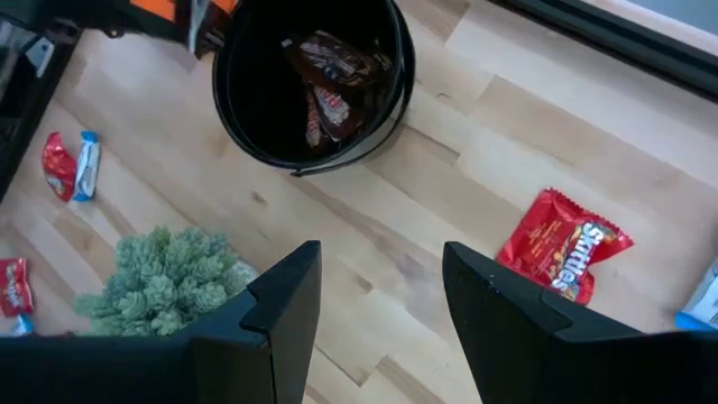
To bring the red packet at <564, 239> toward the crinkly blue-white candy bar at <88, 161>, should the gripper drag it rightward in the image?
No
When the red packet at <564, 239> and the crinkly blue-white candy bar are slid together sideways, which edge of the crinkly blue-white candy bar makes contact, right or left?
Right
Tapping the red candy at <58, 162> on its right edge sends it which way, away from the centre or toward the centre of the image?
Away from the centre
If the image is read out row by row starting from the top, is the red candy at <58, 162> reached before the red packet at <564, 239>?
Yes
